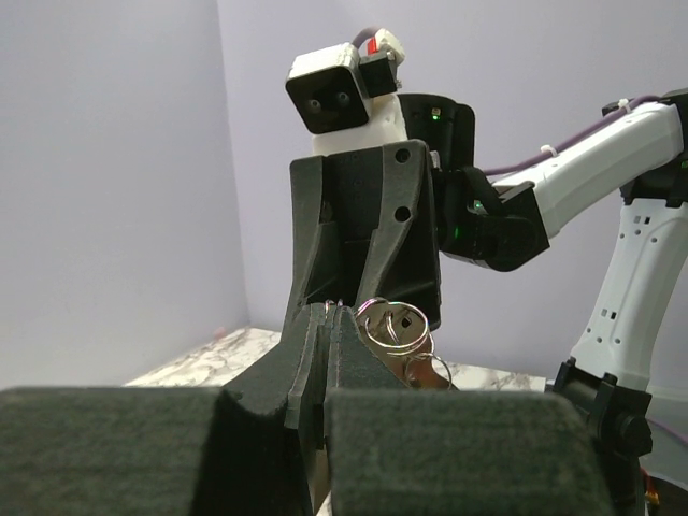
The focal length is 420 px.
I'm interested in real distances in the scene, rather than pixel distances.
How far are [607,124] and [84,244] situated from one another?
0.78 m

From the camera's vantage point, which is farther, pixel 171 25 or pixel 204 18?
pixel 204 18

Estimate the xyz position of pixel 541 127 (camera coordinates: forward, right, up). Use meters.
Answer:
(0.705, 0.326, 0.229)

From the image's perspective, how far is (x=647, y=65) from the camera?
623mm

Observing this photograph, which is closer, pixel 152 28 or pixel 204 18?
pixel 152 28

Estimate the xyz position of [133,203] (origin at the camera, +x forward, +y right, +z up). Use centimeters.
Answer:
(79.7, -40.7, 11.4)

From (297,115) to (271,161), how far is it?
124 millimetres

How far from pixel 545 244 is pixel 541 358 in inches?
20.62

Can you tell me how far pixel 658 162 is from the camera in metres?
0.39

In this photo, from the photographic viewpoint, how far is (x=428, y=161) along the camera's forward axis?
221 millimetres

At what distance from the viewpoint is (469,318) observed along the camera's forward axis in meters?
0.83

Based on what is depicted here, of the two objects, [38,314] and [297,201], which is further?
[38,314]

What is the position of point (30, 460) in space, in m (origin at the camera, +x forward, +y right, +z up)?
(0.031, -0.024, -0.015)

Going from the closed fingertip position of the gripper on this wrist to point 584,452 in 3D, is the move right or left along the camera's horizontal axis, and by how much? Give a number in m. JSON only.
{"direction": "right", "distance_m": 0.025}

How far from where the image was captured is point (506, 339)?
2.652 feet

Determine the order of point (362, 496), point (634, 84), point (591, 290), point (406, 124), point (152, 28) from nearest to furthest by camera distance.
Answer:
point (362, 496), point (406, 124), point (634, 84), point (591, 290), point (152, 28)

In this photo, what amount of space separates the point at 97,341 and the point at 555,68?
91.7 centimetres

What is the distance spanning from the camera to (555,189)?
13.80 inches

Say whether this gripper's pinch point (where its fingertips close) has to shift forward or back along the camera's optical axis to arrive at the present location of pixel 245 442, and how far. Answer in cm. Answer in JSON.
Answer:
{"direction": "back", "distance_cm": 10.2}

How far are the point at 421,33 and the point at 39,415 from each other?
859 millimetres

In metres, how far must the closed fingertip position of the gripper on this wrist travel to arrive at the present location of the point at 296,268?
0.07

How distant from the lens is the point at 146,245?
0.83 m

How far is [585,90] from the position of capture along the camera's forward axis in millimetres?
666

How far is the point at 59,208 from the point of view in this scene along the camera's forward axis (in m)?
0.68

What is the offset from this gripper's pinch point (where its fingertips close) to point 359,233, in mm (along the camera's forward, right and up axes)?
(86, 13, 35)

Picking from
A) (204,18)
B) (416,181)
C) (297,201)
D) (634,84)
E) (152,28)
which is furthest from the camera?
(204,18)

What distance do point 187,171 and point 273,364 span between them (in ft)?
2.96
